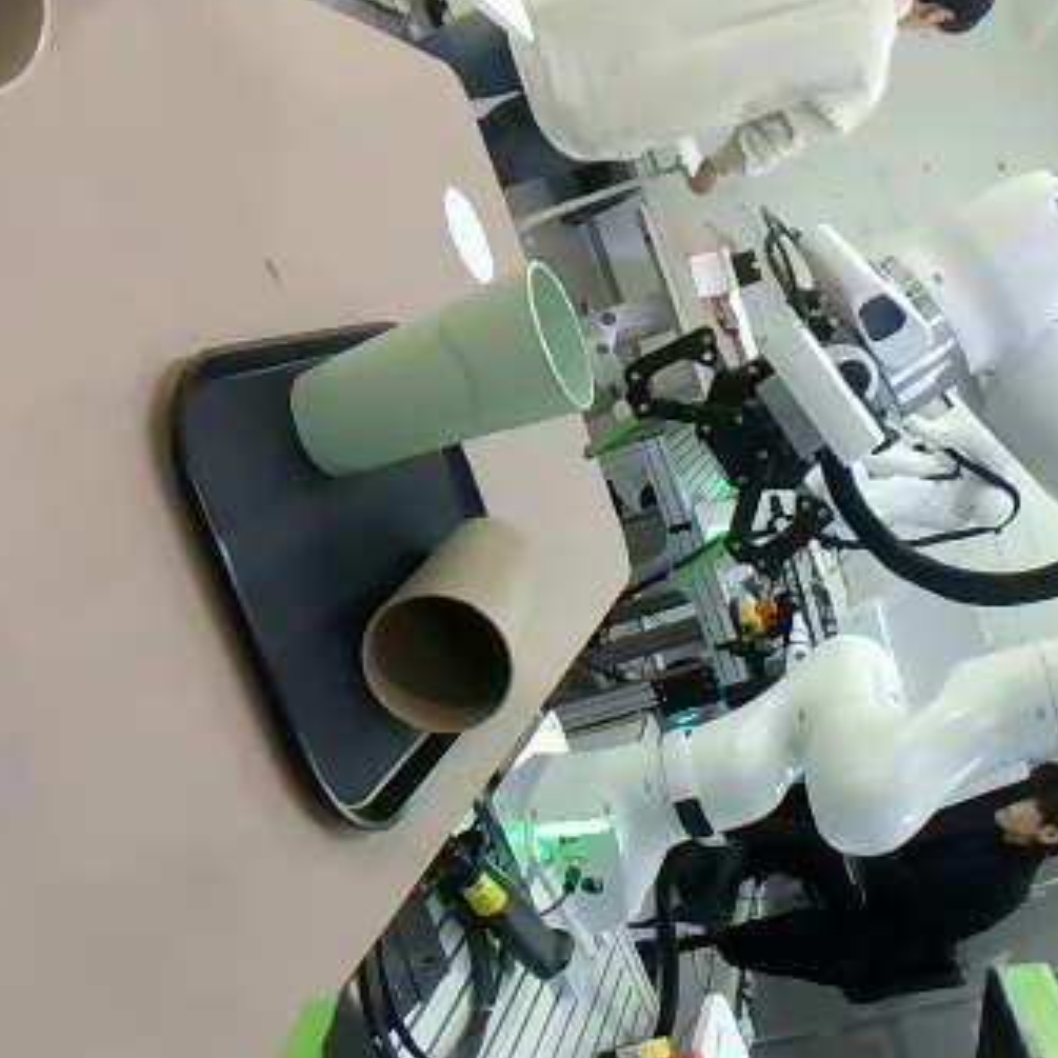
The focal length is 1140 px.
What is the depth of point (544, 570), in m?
0.976
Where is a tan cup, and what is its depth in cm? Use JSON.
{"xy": [440, 645], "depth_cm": 68.8}
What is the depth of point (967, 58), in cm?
467.8
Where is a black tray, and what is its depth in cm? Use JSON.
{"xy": [307, 551], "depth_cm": 61.0}
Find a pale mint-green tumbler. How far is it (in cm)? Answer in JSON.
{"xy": [497, 361], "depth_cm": 58.3}
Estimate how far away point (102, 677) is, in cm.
42.8
